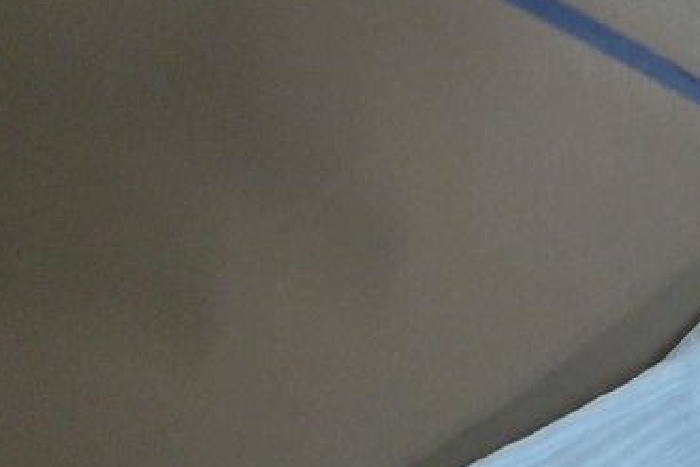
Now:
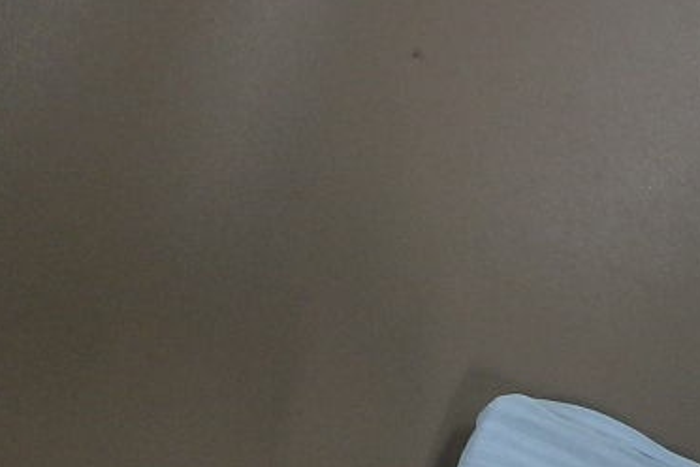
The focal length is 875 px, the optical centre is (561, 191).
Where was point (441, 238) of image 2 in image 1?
out of view
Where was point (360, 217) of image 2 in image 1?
out of view
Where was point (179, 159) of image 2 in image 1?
out of view
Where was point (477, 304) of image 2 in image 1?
out of view
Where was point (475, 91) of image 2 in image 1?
out of view
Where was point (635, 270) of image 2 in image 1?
out of view
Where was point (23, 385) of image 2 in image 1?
out of view
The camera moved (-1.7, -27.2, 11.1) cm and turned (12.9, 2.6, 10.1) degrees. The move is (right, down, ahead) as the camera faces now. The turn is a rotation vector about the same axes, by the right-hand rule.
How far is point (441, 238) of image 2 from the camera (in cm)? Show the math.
Match in image 1: out of view, so can't triangulate
Estimated depth ≈ 26.1 cm
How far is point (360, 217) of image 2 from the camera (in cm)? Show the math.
Match in image 1: out of view, so can't triangulate
Estimated depth ≈ 25.3 cm
